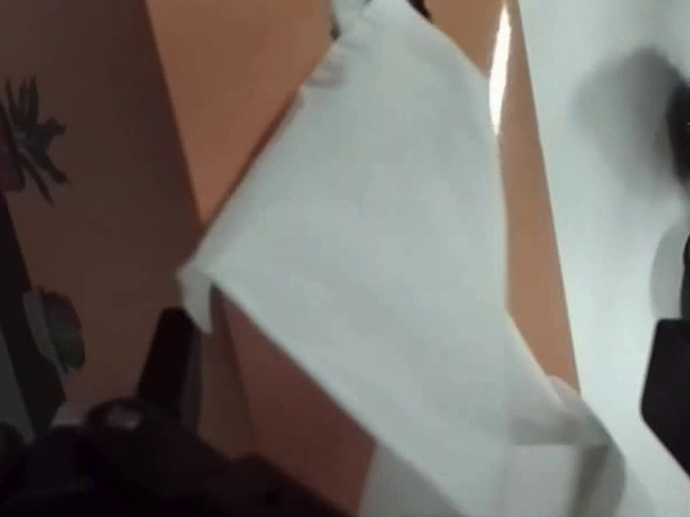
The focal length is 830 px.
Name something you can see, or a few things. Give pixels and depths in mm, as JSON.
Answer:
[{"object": "orange box", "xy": [224, 52], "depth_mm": 159}, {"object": "white tissue", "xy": [381, 224], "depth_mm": 165}]

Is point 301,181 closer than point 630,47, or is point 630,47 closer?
point 301,181

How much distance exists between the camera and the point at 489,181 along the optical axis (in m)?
0.181

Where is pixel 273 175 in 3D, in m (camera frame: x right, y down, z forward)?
(-0.014, -0.016, 0.159)

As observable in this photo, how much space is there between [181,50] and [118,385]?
8.8 cm

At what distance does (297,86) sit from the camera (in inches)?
6.77

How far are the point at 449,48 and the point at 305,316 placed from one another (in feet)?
0.240

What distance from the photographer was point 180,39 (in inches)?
5.99

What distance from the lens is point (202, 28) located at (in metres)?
0.156

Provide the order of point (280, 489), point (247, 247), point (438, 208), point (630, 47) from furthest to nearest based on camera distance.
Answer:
point (630, 47) > point (438, 208) > point (247, 247) > point (280, 489)

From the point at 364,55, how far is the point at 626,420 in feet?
1.386

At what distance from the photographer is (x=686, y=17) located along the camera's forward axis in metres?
0.576

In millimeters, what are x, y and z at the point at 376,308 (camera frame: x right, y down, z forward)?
(6, 9, 160)

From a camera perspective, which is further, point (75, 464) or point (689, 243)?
point (689, 243)

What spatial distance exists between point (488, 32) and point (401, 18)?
0.040 m

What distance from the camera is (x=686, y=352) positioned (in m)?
0.152

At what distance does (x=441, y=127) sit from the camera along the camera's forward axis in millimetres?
178

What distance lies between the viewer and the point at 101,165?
0.569 feet
